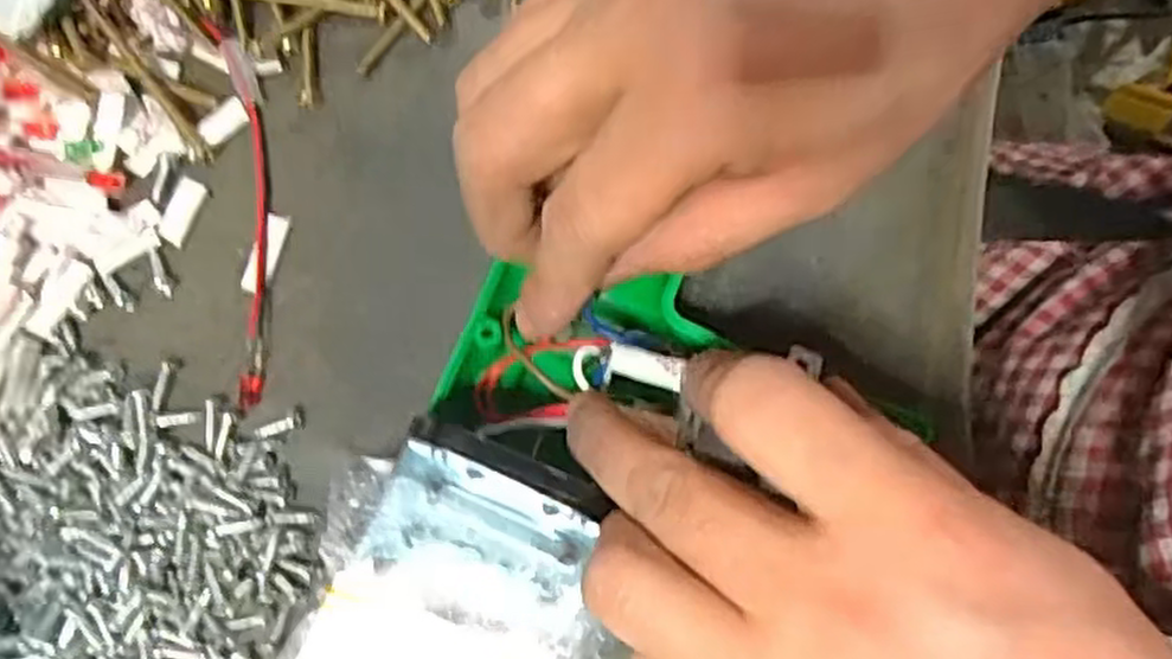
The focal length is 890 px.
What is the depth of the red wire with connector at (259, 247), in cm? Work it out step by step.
Edge pixels: (222, 29), (254, 408)
True size ≈ 10.9 cm
Size in the image = √((254 - 222)² + (408 - 29)²) = 380 px
Distance = focal length · true size / size in the image = 890 · 10.9 / 380 = 25.5 cm
